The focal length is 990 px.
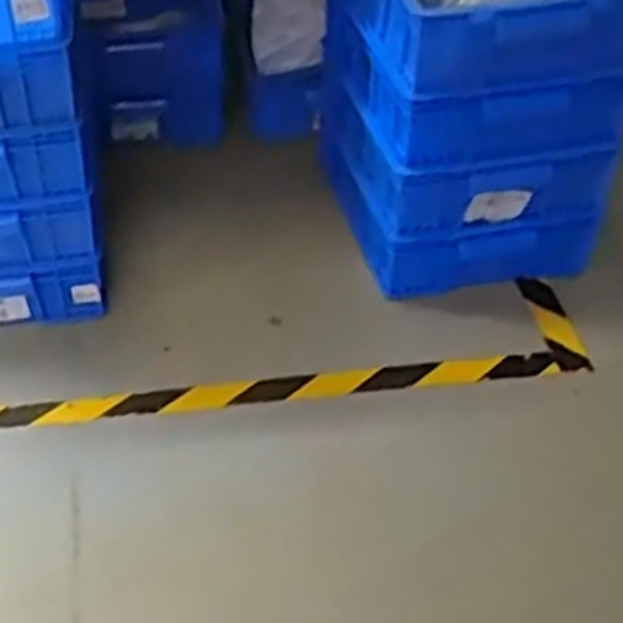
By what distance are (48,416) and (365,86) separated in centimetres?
59.5

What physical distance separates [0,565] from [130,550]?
14.9 cm

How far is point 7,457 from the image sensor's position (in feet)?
3.796

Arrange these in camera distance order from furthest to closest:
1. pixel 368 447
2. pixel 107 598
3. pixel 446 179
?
pixel 446 179 → pixel 368 447 → pixel 107 598

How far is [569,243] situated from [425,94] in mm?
313

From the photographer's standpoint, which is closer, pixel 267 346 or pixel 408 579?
pixel 408 579

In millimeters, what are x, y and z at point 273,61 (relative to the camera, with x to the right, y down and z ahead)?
(-67, -406, 1659)

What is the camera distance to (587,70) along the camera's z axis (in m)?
1.197

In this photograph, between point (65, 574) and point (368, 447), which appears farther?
point (368, 447)

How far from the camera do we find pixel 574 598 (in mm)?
1096

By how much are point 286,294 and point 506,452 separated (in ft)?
1.191

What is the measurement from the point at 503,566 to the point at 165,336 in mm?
520

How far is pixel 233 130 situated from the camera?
5.453 feet

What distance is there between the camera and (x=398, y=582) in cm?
111.0

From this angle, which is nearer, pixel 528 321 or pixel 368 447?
pixel 368 447

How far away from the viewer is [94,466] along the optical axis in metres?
1.128

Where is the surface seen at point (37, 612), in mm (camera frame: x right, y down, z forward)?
(-288, 319, 1006)

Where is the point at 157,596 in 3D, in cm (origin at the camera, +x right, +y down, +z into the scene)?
(-16.4, 30.6, 103.6)

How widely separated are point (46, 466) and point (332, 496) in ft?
1.104

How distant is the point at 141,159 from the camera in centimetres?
165.6

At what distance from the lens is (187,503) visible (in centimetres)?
109.3

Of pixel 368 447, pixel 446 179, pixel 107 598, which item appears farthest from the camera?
pixel 446 179

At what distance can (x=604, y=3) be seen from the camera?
1.153 meters
